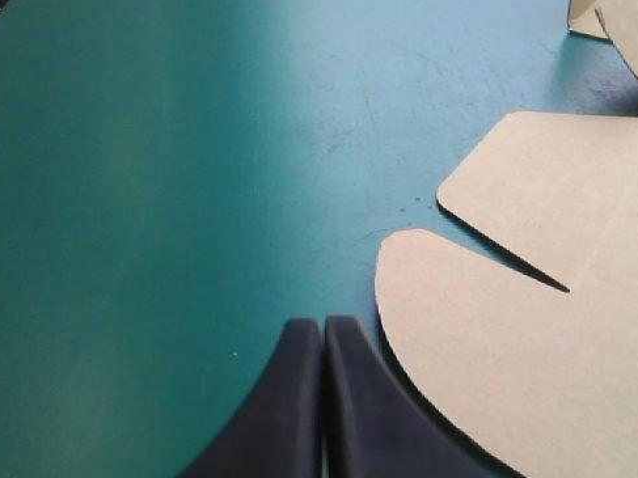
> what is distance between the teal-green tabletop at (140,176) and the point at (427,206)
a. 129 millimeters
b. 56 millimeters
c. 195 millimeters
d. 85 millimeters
c.
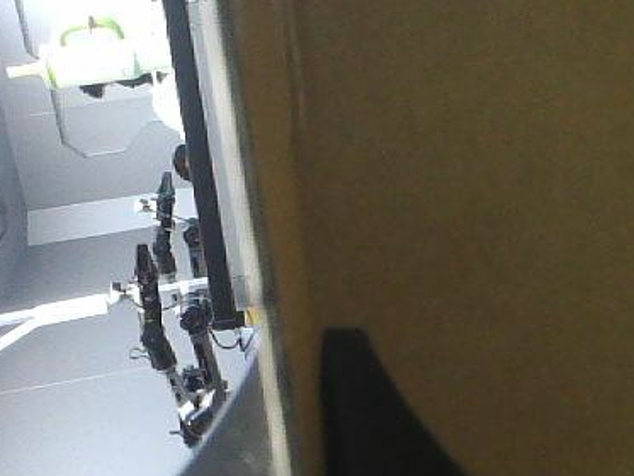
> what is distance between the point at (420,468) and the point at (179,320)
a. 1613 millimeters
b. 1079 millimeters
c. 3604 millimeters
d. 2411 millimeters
d.
